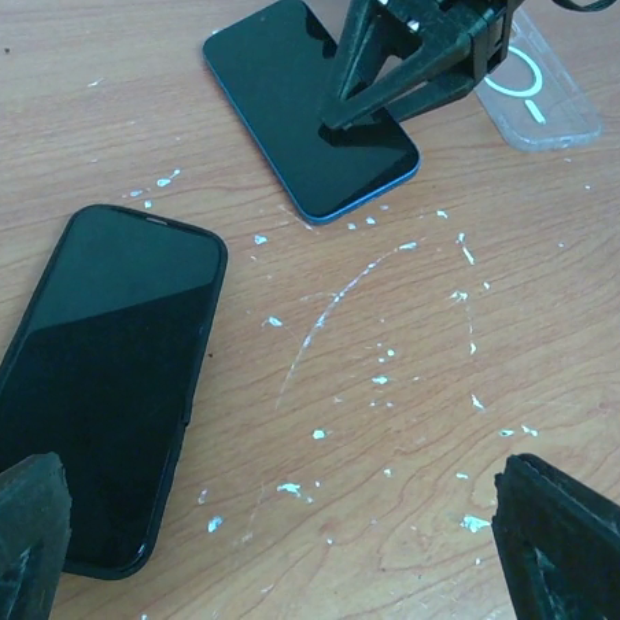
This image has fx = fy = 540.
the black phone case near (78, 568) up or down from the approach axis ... down
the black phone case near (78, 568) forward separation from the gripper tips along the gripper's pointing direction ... 5 cm
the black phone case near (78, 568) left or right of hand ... left
